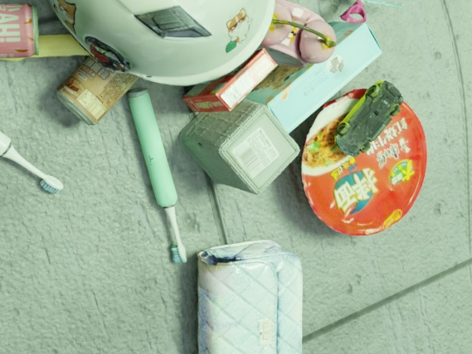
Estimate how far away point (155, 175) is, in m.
0.904
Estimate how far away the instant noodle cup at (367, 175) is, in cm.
100.4
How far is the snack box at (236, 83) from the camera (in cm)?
87.4
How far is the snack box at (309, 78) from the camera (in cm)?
96.2
